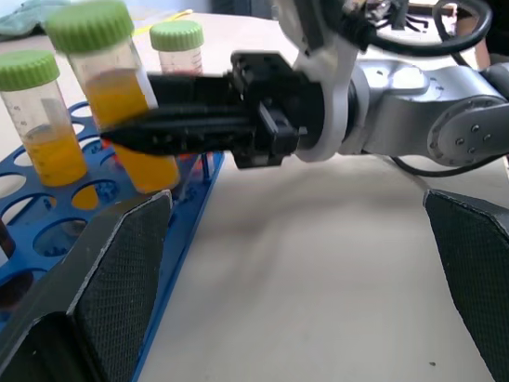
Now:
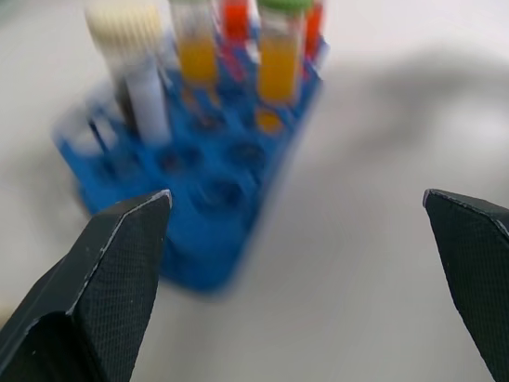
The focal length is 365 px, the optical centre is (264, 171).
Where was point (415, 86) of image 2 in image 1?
hidden
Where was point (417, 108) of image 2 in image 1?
[331, 159]
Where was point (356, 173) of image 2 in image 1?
[274, 250]
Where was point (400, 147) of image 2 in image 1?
[320, 207]
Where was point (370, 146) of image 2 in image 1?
[286, 213]
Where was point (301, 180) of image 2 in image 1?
[210, 275]
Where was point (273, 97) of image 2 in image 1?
[155, 184]
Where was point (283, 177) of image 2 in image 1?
[188, 276]
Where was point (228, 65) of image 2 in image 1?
[104, 157]
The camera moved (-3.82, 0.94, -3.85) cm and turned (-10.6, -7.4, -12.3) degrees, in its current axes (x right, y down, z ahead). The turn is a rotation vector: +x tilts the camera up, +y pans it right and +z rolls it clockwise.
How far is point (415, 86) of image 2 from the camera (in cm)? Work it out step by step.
Match in image 1: hidden, so can't triangulate
Depth: about 36.0 cm
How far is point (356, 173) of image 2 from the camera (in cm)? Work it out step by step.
Match in image 1: (274, 250)
Lens distortion: small
Without the rotation = (274, 250) rotated by (10.6, 7.4, 12.3) degrees = (311, 187)
Shift in x = 311 - 356 = -45 px
Pixels from centre = 311 - 264 = 47 px
Depth = (focal length * move right - pixels from centre * move ahead) / shift = (365 * (-3.82) - 47 * (-3.85)) / (-45) = (-1394.3 - (-180.95)) / (-45) = -1213.35 / (-45) = 27.0 cm
